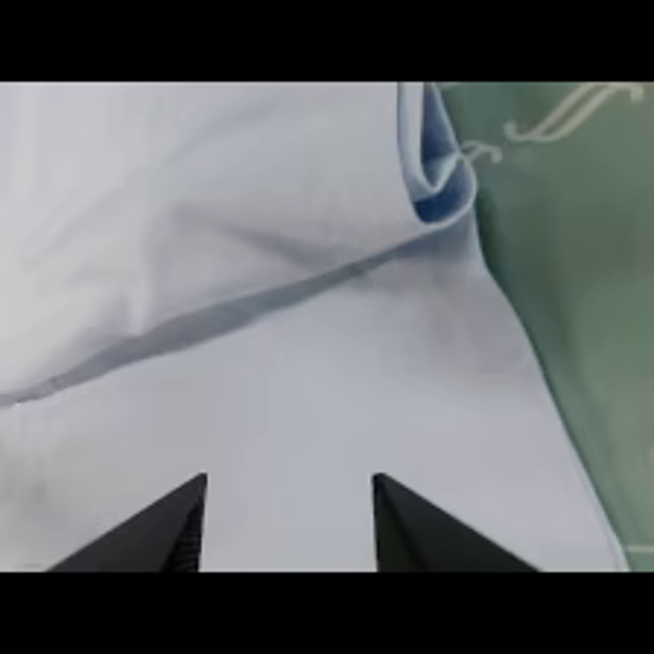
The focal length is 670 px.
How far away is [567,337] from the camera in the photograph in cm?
18.0

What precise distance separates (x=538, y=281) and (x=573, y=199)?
0.02m

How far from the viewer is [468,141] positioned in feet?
0.59

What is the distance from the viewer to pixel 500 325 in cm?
19.2

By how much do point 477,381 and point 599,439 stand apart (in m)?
0.04

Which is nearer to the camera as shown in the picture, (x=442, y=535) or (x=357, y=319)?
(x=442, y=535)

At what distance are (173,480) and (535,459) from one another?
0.583 ft

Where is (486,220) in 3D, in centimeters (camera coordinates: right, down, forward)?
(5.6, -3.9, 18.4)

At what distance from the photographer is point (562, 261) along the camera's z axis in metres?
0.17

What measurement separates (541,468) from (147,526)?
0.386ft

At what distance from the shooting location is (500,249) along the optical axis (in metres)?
0.18

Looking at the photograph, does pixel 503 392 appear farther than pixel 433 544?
Yes

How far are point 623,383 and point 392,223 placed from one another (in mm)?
80

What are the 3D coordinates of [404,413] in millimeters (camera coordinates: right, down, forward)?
(41, 17, 228)

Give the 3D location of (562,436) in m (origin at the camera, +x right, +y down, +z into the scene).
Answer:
(0.079, 0.021, 0.191)

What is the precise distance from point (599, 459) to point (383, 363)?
72 mm

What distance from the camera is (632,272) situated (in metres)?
0.16

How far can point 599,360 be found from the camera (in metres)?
0.18

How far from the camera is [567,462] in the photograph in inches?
7.57

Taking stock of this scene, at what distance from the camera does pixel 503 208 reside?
0.18m
